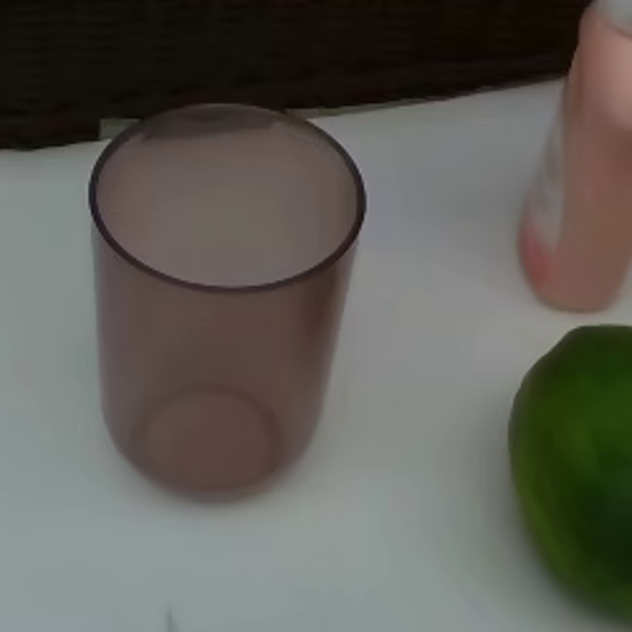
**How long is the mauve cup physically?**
11.5 centimeters

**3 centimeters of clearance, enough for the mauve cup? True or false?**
false

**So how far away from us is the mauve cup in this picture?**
39.1 centimeters

